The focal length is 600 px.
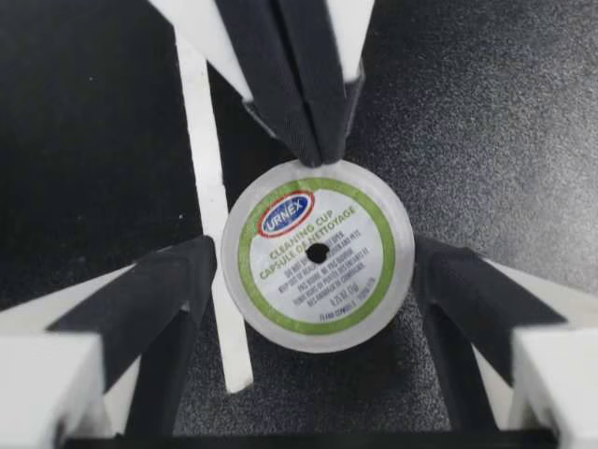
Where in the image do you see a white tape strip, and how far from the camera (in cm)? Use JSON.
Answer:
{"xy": [210, 187], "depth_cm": 19.1}

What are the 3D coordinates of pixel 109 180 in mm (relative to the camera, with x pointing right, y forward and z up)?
(-67, 193, 13)

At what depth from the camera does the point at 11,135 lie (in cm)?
19.4

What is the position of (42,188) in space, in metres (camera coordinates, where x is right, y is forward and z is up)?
(-0.089, 0.194, 0.011)

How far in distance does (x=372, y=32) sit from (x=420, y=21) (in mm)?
16

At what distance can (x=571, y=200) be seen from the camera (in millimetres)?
187

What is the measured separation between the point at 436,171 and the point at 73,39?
12.5 centimetres

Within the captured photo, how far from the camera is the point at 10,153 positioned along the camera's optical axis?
0.636 feet

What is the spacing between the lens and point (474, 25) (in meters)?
0.188

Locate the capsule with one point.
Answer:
(318, 255)

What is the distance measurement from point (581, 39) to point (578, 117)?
0.96 inches

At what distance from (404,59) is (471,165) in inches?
1.56

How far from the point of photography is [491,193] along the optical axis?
0.188 m

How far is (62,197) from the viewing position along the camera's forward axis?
0.635 ft

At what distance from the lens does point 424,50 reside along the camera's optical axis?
0.189 m

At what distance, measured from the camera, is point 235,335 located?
0.628 feet
